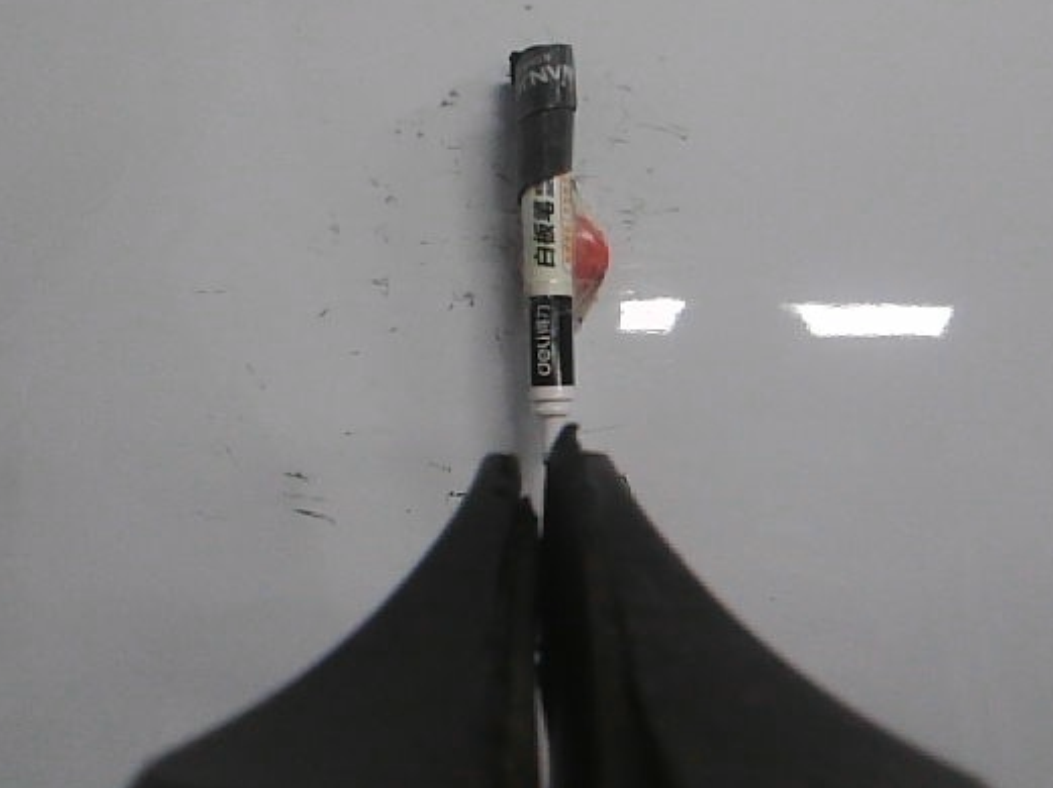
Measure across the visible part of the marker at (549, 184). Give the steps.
True size ~ 11.6 cm
Edge pixels: (541, 45), (563, 422)
Apparent size = sqrt((563 - 541)**2 + (422 - 45)**2) = 378 px
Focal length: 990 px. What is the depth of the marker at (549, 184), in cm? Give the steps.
Depth = focal length * true size / apparent size = 990 * 11.6 / 378 = 30.4 cm
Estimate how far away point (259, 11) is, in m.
0.343
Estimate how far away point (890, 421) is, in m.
0.326
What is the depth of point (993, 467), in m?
0.324
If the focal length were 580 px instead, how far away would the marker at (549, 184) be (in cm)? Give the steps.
Depth = focal length * true size / apparent size = 580 * 11.6 / 378 = 17.8 cm
